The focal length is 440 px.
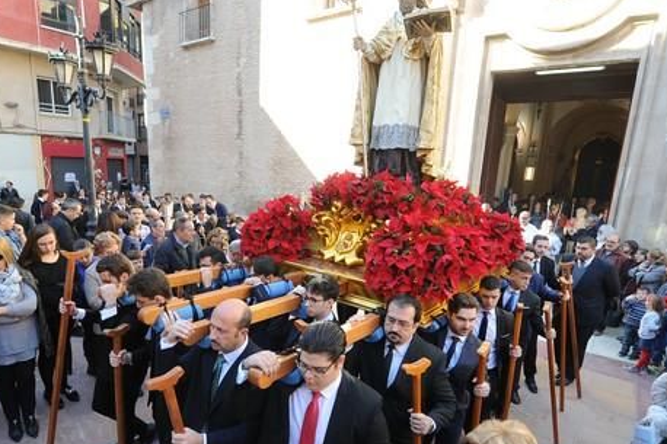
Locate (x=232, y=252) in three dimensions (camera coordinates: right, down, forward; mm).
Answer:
(-1250, 390, 5359)

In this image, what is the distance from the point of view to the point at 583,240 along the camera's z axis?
19.1 feet

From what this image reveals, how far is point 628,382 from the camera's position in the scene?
5730 mm

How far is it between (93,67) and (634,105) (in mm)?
9573

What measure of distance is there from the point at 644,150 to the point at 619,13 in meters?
2.36

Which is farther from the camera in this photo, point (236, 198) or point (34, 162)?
point (34, 162)

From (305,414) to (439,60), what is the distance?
3293mm

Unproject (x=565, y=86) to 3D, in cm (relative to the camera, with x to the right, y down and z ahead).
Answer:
(505, -290, 1032)

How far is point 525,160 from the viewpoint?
57.0 feet

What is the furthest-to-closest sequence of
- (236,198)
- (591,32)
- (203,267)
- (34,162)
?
(34,162), (236,198), (591,32), (203,267)

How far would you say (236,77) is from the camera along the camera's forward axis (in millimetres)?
14656

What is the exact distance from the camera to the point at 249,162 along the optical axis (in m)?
14.5

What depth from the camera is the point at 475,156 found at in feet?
32.1

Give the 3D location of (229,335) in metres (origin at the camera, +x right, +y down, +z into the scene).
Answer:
(-0.56, 0.62, 2.32)

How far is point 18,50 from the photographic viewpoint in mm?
18166

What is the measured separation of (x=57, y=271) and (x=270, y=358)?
2.98 metres

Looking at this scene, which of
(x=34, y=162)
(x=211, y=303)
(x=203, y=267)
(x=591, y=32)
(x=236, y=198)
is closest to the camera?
(x=211, y=303)

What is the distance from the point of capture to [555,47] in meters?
8.79

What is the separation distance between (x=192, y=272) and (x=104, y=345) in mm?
950

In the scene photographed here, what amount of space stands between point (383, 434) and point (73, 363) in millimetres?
4700

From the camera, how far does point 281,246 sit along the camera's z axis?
386cm

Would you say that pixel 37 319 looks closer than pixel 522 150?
Yes

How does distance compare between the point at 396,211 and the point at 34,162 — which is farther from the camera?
the point at 34,162
